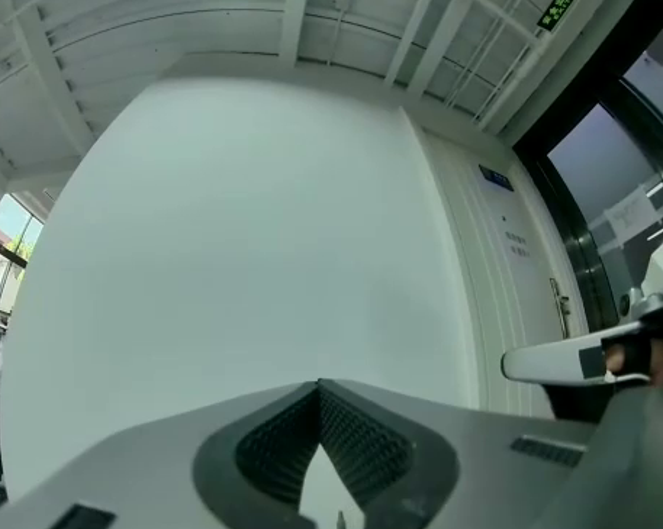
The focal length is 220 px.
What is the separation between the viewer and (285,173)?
738 millimetres

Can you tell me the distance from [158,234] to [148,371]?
0.387 m

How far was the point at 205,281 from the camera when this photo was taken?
51.8cm

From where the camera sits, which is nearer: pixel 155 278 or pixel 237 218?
pixel 155 278

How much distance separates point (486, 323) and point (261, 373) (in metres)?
0.817

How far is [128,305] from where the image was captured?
437 millimetres

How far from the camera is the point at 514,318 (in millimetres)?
797

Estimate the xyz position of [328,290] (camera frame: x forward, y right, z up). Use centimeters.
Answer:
(59.1, -0.8, -7.1)

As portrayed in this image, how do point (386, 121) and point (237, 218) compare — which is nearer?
point (237, 218)

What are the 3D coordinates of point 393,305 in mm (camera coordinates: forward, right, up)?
(620, 182, -118)

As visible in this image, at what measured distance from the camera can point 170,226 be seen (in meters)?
0.556

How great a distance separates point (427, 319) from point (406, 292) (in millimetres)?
105

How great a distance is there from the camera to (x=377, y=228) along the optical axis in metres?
0.727

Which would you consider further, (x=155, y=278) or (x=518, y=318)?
(x=518, y=318)

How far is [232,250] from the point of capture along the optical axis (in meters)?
0.574

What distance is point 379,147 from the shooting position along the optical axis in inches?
36.86

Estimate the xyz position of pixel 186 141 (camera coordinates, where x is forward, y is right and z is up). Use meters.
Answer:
(0.710, -0.574, 0.503)

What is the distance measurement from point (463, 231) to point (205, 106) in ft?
4.389

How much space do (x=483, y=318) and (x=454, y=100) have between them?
1796mm

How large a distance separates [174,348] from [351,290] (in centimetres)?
48.4

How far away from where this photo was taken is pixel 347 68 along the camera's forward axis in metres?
1.315

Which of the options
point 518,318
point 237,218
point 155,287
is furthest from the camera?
point 518,318

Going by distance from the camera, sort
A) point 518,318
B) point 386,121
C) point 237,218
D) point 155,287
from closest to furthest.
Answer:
point 155,287 → point 237,218 → point 518,318 → point 386,121
